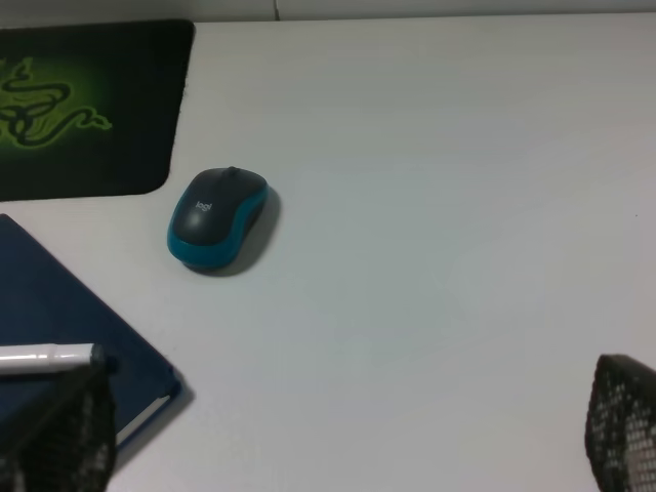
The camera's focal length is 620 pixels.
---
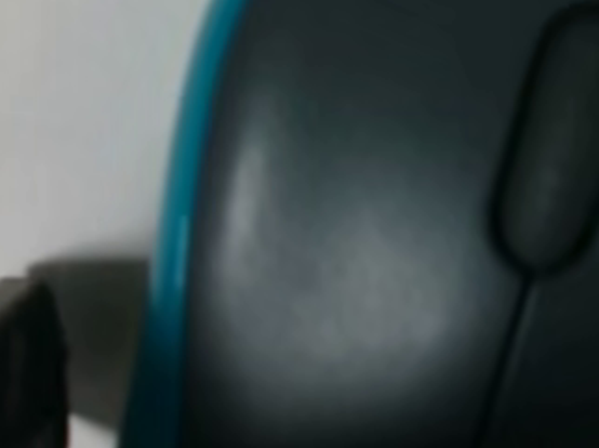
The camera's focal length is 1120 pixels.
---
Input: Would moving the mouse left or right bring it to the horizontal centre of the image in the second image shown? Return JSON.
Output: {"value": "left"}
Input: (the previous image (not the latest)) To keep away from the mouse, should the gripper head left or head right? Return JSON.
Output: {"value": "right"}
